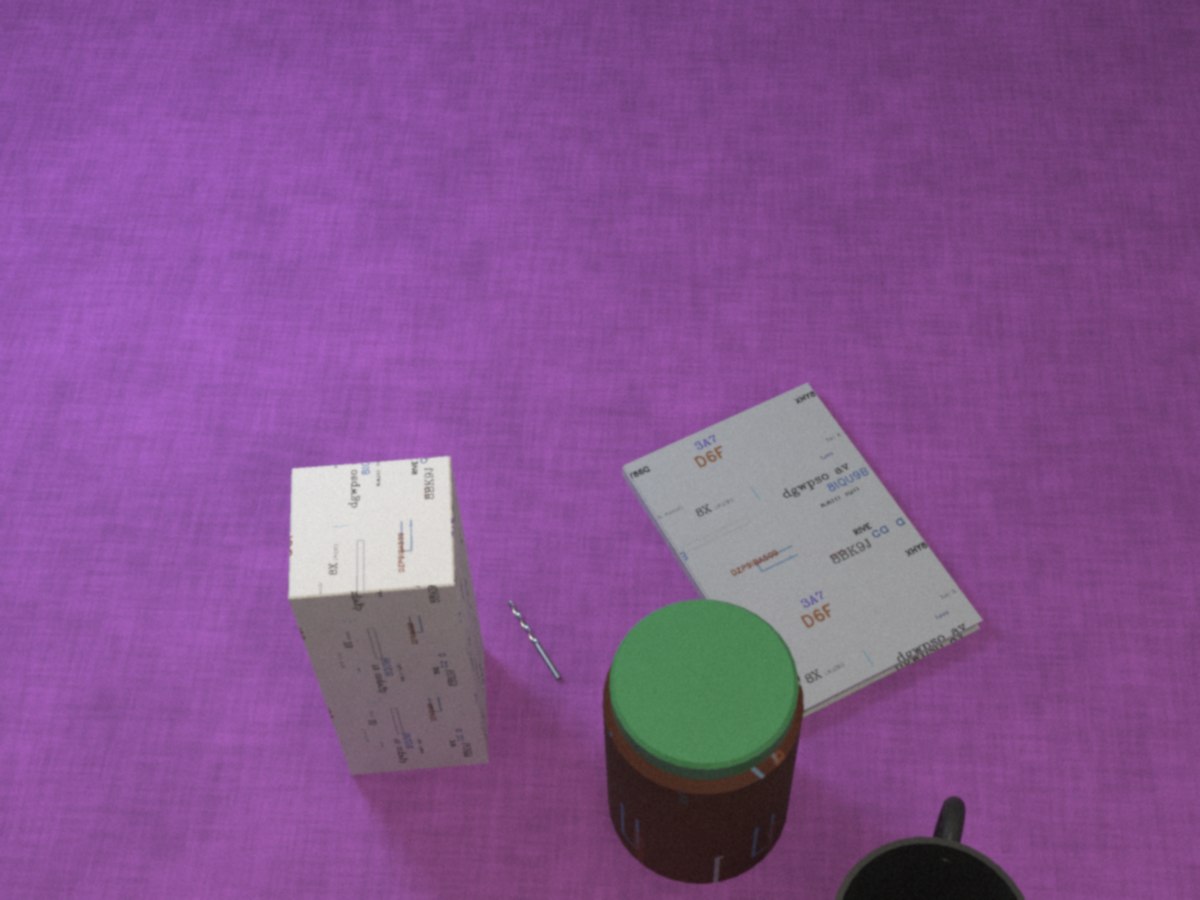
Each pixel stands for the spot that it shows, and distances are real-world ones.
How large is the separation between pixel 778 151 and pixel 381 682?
0.486m

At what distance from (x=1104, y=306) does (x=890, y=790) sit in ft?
1.130

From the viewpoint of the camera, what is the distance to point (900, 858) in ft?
2.510

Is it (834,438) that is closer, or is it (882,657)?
(882,657)

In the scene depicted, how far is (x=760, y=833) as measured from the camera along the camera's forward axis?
2.663 ft

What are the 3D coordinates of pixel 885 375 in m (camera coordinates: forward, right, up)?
(1.016, 0.167, 0.044)

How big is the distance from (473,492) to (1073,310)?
375mm

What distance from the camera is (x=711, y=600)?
2.564ft

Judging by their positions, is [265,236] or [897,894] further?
[265,236]

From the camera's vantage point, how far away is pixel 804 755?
0.883 m

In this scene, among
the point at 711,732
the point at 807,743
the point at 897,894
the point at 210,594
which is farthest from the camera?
the point at 210,594

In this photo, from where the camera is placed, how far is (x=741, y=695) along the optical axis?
754mm

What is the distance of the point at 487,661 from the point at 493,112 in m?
0.403

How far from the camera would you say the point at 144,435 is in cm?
100.6

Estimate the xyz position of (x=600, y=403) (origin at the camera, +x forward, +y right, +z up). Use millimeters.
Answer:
(1010, 0, 27)

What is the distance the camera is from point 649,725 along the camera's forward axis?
0.747 m

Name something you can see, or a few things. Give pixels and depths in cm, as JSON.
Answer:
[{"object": "box", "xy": [390, 612], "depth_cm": 74.8}, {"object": "jar", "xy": [701, 739], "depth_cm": 74.3}]

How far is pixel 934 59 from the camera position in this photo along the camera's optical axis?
1161 mm
